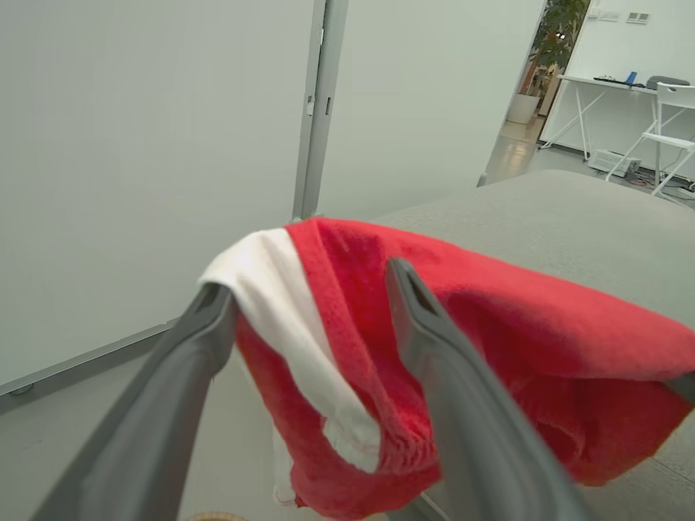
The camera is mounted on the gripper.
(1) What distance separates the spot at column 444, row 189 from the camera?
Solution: 129.6 centimetres
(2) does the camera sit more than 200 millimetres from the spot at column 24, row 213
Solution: yes
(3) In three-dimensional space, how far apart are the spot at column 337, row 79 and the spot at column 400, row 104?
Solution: 24.1 centimetres
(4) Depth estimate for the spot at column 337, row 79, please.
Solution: 70.0 centimetres
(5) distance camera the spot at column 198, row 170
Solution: 56.1 centimetres
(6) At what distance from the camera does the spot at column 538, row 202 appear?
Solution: 73.2 centimetres
